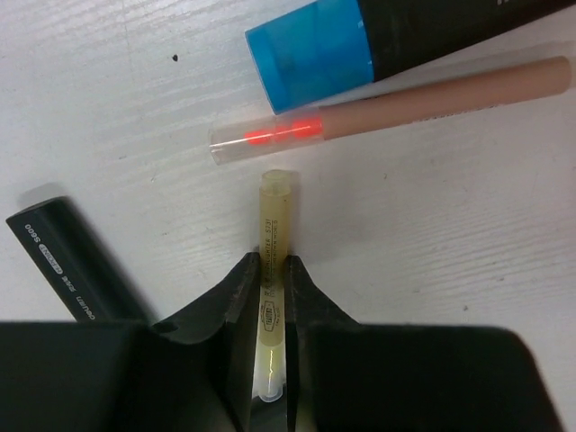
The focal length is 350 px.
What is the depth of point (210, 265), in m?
0.153
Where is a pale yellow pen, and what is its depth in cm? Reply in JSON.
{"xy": [274, 215], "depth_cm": 13.4}
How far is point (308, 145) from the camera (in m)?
0.126
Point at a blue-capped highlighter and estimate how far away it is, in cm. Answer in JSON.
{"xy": [310, 40], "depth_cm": 9.6}
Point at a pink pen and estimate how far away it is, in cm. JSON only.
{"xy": [405, 108], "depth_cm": 11.4}
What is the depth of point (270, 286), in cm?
14.8
